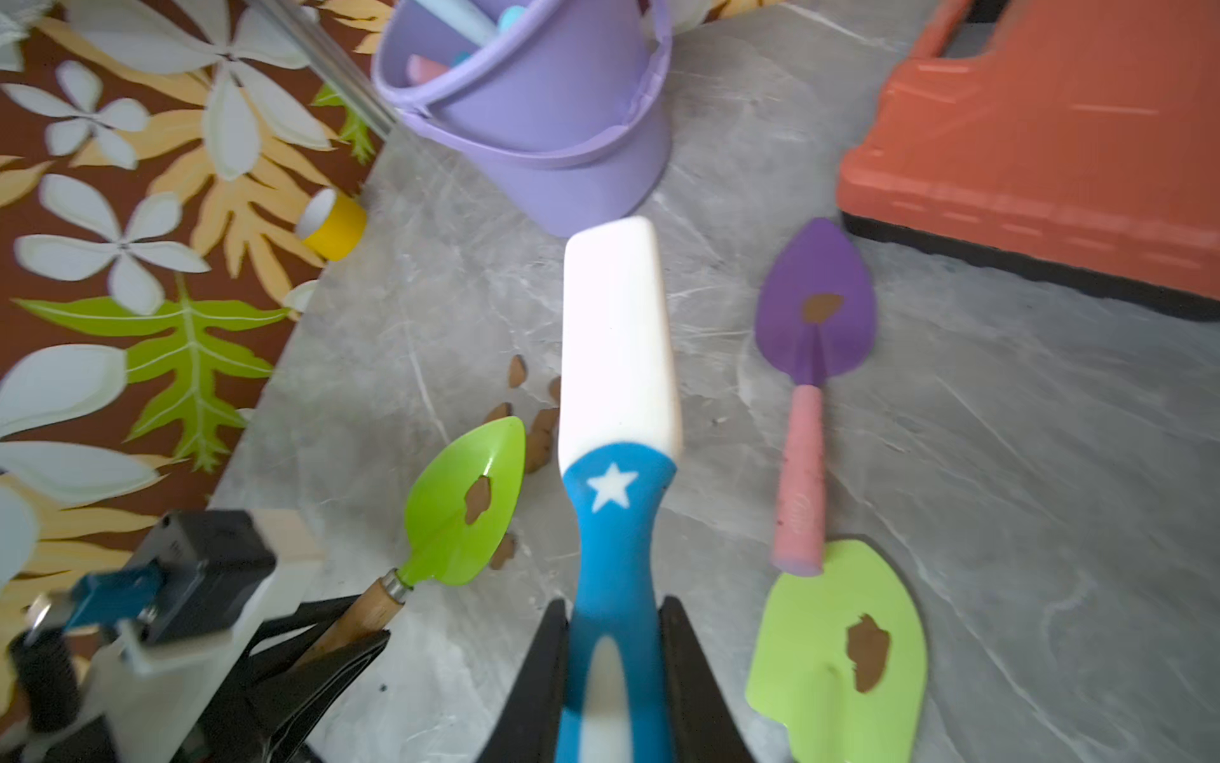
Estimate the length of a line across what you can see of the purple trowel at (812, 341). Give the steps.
Actual size ≈ 21.1 cm
Edge pixels: (777, 566), (832, 221)
Apparent size = √((832 - 777)² + (566 - 221)²) = 349 px
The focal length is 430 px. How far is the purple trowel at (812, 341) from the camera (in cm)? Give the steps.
Distance = focal length · actual size / apparent size = 430 · 21.1 / 349 = 26.0 cm
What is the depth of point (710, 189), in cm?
36.9
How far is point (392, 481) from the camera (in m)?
0.419
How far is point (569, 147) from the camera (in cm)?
31.3
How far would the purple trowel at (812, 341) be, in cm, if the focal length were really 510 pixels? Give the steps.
Distance = focal length · actual size / apparent size = 510 · 21.1 / 349 = 30.8 cm
